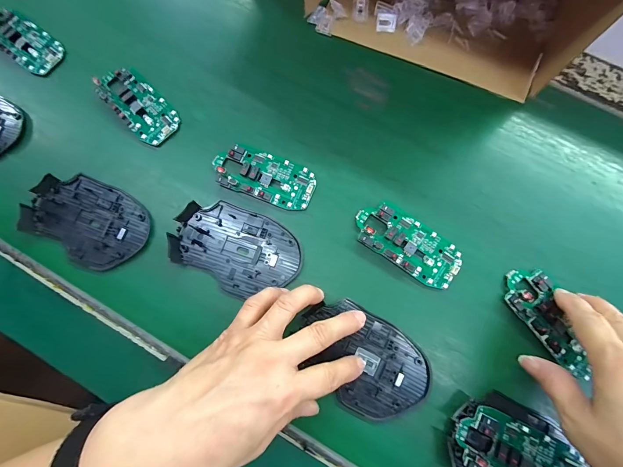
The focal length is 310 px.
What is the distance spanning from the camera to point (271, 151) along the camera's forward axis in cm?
30.3

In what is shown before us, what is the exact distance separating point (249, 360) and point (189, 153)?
208mm

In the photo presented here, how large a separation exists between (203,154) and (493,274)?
29.2cm

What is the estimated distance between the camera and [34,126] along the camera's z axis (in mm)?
311

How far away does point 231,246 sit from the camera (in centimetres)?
28.3

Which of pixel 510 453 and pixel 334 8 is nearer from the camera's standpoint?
pixel 510 453

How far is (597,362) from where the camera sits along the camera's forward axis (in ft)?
0.64

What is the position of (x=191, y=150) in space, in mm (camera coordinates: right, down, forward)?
(-119, -82, 305)

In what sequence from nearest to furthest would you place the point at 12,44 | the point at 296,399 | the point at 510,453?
the point at 296,399 < the point at 510,453 < the point at 12,44

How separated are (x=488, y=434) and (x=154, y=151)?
38.2 centimetres

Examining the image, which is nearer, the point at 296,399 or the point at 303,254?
the point at 296,399

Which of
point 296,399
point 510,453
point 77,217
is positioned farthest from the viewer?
point 77,217

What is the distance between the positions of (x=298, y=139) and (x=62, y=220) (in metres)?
0.23

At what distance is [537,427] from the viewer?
24.2cm

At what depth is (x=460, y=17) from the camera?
0.32 m

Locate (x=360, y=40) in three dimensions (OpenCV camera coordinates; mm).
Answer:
(50, -199, 318)

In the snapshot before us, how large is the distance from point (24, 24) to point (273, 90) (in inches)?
10.62

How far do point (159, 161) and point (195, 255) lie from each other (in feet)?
0.34

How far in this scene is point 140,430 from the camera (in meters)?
0.17

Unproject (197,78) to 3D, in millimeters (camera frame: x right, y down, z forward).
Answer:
(-121, -164, 325)

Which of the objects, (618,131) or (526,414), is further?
(618,131)

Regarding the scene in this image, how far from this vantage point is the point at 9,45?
316 mm

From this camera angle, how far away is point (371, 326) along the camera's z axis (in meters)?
0.26
